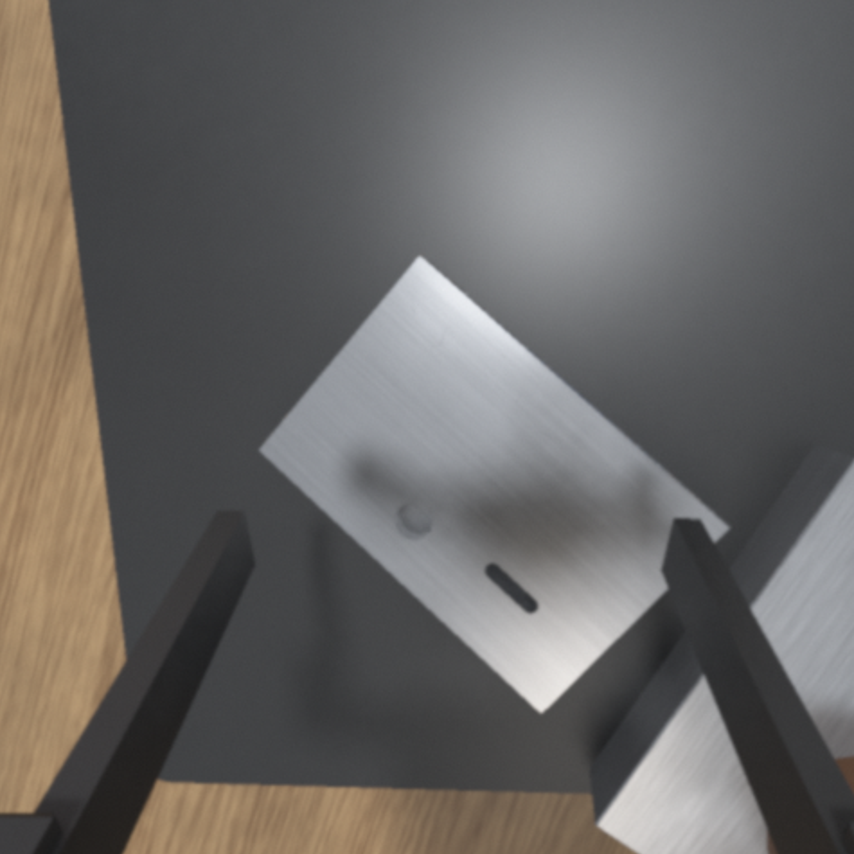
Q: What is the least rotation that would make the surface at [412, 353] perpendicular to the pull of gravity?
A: 0°.
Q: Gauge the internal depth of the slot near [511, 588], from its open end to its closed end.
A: 0.3 in.
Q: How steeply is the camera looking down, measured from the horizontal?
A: 76°.
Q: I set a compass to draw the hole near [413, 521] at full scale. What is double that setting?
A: 0.5 in.
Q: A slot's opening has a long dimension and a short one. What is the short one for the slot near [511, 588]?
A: 0.2 in.
